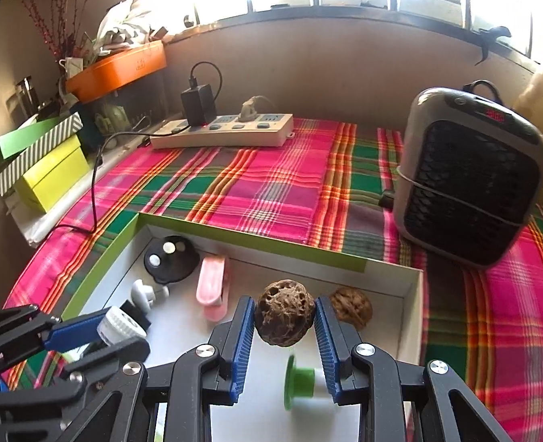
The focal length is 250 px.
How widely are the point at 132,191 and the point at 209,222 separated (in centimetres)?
16.4

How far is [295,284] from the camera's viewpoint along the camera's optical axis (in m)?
0.110

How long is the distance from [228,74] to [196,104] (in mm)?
176

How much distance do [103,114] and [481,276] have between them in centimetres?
71.0

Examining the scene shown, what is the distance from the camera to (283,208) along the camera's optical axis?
0.790 ft

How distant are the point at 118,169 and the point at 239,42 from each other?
1.123ft

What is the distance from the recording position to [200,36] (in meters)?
0.424

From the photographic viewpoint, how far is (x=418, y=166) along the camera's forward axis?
0.145 meters

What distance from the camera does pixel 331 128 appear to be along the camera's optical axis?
375 mm

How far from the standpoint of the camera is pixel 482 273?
0.508 feet

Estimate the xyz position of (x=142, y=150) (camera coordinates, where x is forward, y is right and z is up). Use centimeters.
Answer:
(42.2, -24.9, 13.9)

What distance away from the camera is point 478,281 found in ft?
0.495

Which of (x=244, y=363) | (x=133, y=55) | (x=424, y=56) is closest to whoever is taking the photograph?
(x=244, y=363)

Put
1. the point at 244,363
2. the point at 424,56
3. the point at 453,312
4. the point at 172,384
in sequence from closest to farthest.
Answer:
the point at 172,384 < the point at 244,363 < the point at 453,312 < the point at 424,56

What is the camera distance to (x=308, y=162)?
30.1 centimetres

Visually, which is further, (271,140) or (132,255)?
(271,140)

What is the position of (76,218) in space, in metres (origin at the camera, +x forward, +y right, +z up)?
(0.289, -0.295, 0.011)

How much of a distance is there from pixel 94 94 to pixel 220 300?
53.3 cm

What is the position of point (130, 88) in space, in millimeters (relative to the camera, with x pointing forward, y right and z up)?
(430, -314, 300)

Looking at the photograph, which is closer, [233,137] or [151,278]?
[151,278]

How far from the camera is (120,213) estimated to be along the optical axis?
275 millimetres

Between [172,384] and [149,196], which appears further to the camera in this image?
[149,196]

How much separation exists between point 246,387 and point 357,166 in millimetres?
262
